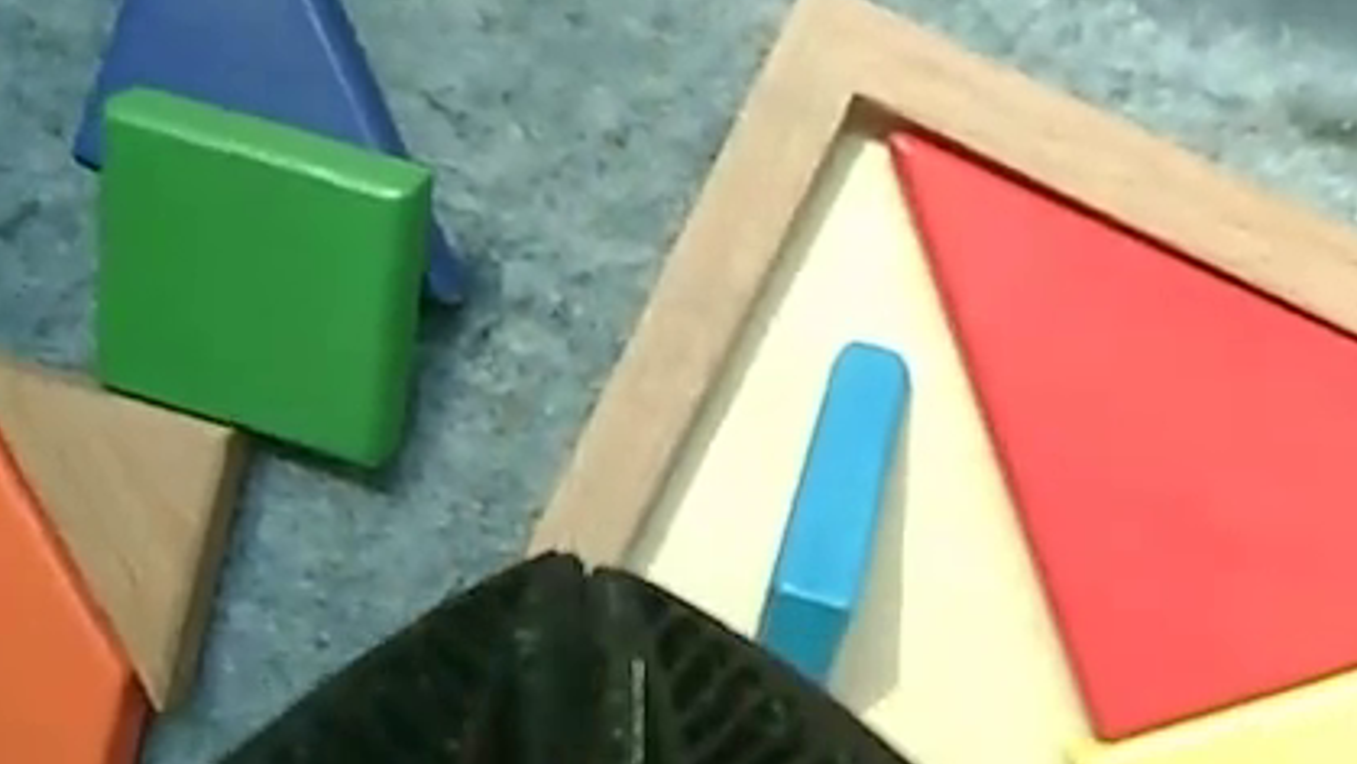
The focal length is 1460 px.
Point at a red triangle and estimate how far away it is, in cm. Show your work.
Location: (1229, 425)
Opposite edges: (1105, 732), (1301, 313)
Apparent size = √((1301 − 1105)² + (732 − 313)²) = 463 px
Real size ≈ 4.8 cm
Distance from the camera = focal length × real size ÷ apparent size = 1460 × 4.8 ÷ 463 = 15.1 cm
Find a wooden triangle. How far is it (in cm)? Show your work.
Location: (131, 500)
Opposite edges: (57, 537), (233, 434)
Apparent size = √((233 − 57)² + (537 − 434)²) = 204 px
Real size ≈ 2.4 cm
Distance from the camera = focal length × real size ÷ apparent size = 1460 × 2.4 ÷ 204 = 17.2 cm
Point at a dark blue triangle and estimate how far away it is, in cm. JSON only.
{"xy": [241, 17], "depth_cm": 16.3}
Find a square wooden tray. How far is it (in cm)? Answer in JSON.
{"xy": [678, 292], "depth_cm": 15.8}
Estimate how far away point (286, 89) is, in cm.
16.3
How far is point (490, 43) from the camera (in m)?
0.169
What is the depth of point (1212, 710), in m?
0.152
